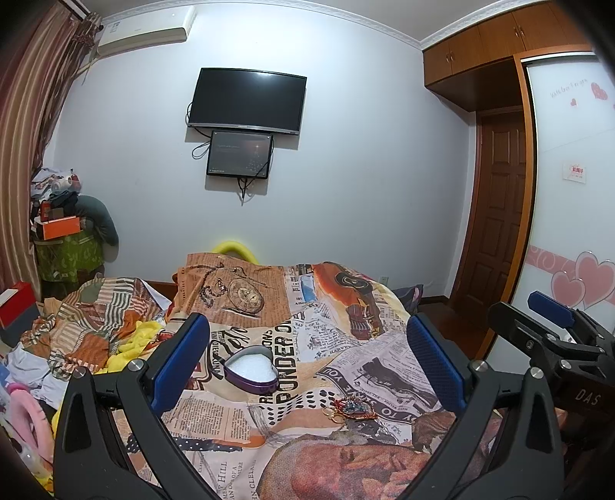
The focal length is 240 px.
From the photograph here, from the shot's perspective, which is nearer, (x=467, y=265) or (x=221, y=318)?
(x=221, y=318)

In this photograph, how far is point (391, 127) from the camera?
1604mm

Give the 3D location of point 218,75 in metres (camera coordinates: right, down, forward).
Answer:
(-0.589, -1.131, 1.163)

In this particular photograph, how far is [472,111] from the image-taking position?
168.8 centimetres

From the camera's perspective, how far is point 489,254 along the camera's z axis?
1630 millimetres

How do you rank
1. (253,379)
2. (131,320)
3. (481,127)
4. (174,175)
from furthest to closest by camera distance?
(481,127) → (174,175) → (131,320) → (253,379)

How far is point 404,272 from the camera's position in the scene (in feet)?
6.466

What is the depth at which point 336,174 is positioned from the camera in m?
1.601

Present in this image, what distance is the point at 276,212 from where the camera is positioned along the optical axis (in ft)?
5.172

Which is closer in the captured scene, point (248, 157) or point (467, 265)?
point (248, 157)

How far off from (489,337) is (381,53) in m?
2.247

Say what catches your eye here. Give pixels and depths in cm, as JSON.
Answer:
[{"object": "box", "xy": [252, 369], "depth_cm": 38.3}, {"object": "jewelry", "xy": [352, 409], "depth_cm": 29.5}]

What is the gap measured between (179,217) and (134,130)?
752mm

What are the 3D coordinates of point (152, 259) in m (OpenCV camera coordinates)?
(-1.121, 0.080, 1.428)

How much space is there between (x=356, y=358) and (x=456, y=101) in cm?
242.4

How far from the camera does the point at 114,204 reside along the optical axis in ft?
4.104

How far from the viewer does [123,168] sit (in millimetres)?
1212

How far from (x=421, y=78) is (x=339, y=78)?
842 millimetres
